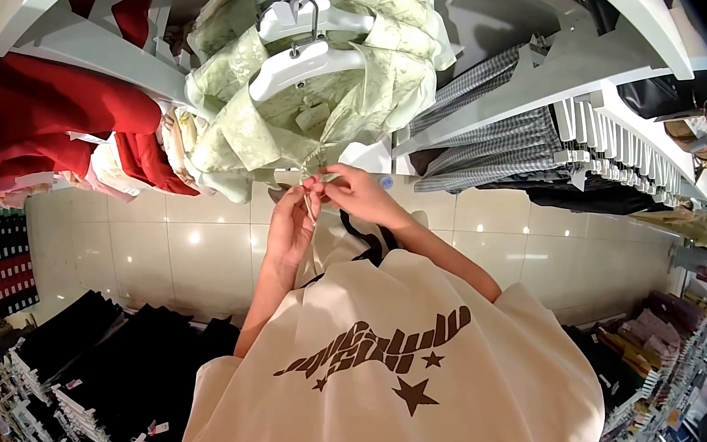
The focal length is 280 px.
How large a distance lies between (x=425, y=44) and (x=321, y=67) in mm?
189

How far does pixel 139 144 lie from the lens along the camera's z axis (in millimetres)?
490

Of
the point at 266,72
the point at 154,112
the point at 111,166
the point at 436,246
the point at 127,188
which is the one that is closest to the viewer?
the point at 266,72

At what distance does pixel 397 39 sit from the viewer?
0.33m

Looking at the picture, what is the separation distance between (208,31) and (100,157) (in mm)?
568

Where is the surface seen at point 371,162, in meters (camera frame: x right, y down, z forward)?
(0.090, -0.291, 1.375)

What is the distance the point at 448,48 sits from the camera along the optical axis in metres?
0.44

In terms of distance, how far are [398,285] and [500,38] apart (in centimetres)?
81.6

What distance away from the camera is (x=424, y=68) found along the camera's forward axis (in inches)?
14.09

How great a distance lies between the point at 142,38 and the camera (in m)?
0.23

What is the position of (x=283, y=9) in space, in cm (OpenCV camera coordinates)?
(-4.5, -15.1, 14.9)

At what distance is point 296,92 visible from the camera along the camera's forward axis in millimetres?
368

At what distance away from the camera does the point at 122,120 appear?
0.24 m

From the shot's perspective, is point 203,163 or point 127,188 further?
point 127,188

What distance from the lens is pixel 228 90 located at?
351 millimetres

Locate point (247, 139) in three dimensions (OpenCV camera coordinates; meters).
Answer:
(-0.133, -0.106, 0.325)

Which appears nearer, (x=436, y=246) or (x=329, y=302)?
(x=329, y=302)

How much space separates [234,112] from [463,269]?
0.41 metres

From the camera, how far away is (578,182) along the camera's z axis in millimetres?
520

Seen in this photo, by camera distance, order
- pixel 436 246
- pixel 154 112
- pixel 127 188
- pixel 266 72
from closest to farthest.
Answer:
pixel 266 72 < pixel 154 112 < pixel 436 246 < pixel 127 188

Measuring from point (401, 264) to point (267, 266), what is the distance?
0.718 ft

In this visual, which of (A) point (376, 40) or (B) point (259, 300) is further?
(B) point (259, 300)

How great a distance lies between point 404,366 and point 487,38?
0.90m
